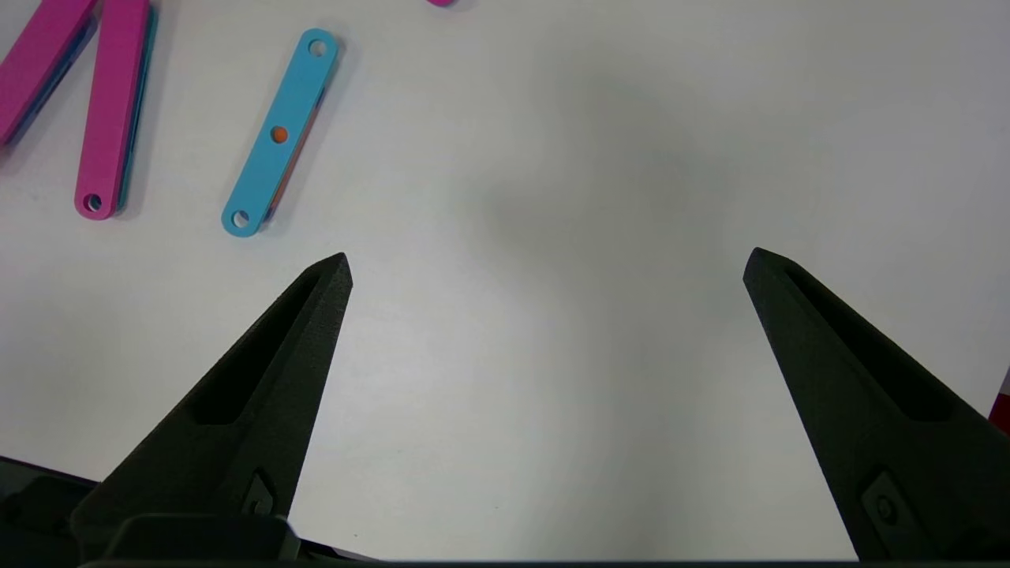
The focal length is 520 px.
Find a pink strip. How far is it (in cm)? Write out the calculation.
Location: (106, 128)
Edge pixels: (89, 105), (133, 111)
Size in the image = sqrt((133 - 89)^2 + (111 - 105)^2) = 44 px
Physical size: about 2.2 cm
Distance from the camera = focal length * physical size / size in the image = 520 * 2.2 / 44 = 26.0 cm
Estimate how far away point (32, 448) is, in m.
0.29
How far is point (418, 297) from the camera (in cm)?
29.8
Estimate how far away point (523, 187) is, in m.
0.30
